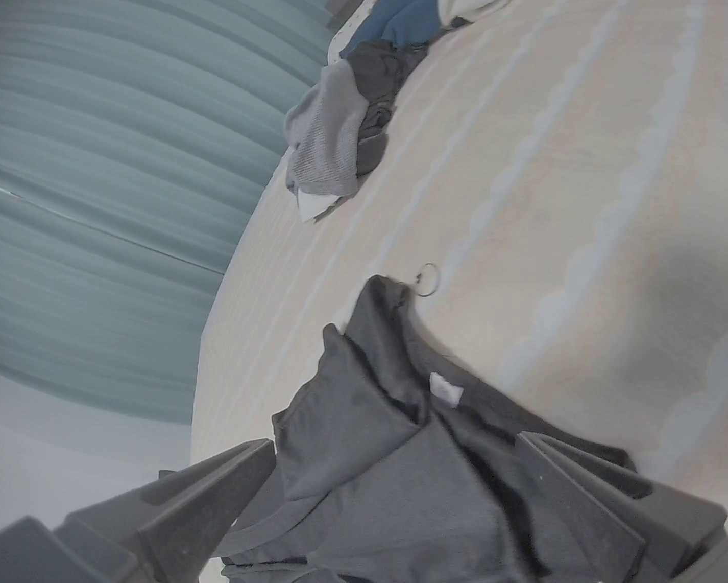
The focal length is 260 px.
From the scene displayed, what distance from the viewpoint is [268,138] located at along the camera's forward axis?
4.209ft

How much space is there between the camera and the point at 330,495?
172mm

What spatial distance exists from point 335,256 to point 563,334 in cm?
25.1

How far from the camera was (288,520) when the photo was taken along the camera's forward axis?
0.199 meters

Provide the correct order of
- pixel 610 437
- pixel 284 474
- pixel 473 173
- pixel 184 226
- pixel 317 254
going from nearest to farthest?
pixel 610 437
pixel 473 173
pixel 284 474
pixel 317 254
pixel 184 226

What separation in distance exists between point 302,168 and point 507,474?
348mm

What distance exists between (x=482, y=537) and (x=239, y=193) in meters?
1.636

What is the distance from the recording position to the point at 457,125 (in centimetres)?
21.3

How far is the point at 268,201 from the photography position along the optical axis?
0.894 m

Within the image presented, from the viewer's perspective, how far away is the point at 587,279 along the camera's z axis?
10.0cm

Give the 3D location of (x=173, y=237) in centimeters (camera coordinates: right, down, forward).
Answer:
(-110.2, -31.9, 134.3)

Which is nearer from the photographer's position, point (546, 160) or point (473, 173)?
point (546, 160)

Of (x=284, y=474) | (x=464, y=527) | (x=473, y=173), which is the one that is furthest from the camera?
(x=284, y=474)

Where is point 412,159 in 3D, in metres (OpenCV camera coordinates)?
(0.047, -0.135, 0.252)

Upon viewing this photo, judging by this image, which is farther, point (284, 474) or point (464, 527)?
point (284, 474)

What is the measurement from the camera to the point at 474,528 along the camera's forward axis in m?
0.087

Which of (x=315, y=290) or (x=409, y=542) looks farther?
(x=315, y=290)

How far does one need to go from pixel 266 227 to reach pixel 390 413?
705mm

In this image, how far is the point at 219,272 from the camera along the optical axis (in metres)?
1.553

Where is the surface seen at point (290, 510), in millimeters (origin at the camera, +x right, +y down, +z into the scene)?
(-75, 206, 201)

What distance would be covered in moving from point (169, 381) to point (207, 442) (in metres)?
1.576

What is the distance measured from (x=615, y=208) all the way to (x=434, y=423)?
0.147 metres

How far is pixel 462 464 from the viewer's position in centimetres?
10.7
